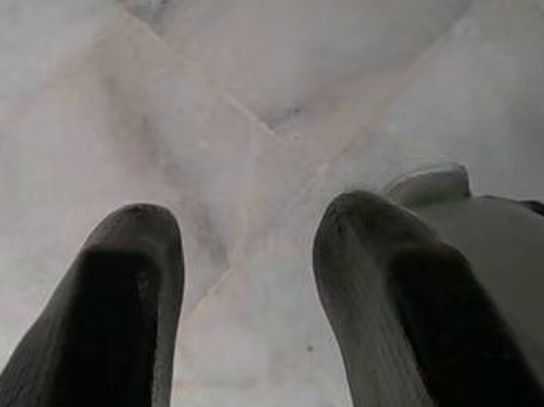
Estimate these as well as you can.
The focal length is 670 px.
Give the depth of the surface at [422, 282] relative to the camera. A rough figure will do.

In camera coordinates, the surface at [422, 282] has a depth of 72mm.

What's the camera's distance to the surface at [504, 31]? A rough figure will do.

The surface at [504, 31] is at a depth of 633mm.

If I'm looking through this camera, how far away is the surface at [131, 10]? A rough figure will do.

The surface at [131, 10] sits 660mm from the camera.

